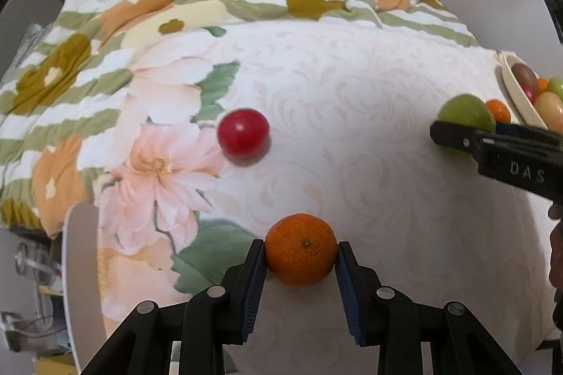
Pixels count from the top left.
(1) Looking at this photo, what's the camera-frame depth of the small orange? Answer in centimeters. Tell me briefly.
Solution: I'd say 10cm.
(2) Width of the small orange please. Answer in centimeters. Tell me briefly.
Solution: The small orange: about 3cm.
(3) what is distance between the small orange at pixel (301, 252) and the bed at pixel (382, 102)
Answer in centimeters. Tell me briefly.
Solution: They're about 15cm apart.
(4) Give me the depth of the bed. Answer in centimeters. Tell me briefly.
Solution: The bed sits about 19cm away.
